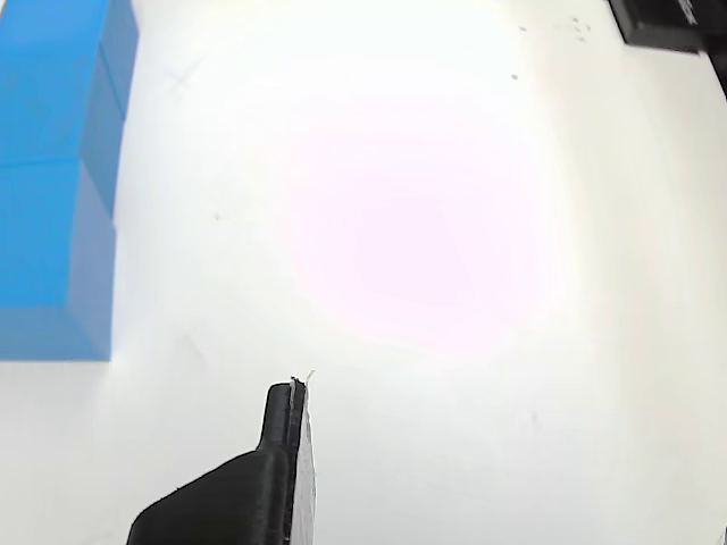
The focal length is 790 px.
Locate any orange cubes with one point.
I don't see any orange cubes in this image.
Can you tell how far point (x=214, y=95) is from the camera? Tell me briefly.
Close to 296 millimetres.
